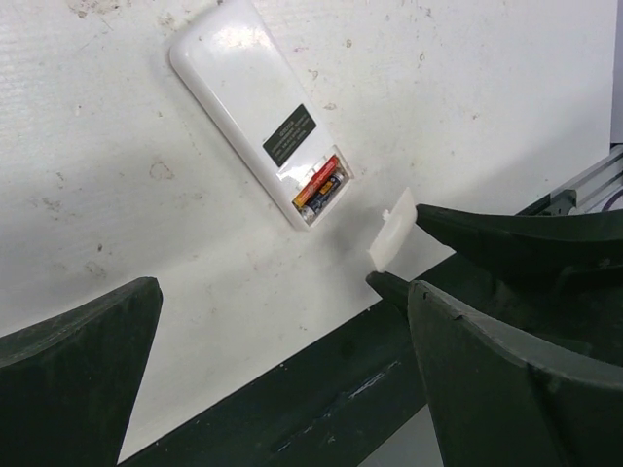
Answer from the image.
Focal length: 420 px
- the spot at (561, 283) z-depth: 23.4 centimeters
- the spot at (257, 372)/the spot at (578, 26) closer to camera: The spot at (257, 372)
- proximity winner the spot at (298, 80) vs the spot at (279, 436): The spot at (298, 80)
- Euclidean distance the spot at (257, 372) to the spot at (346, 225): 11.9 centimeters
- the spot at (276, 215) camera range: 26.8 centimeters
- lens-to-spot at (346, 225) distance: 30.7 centimeters
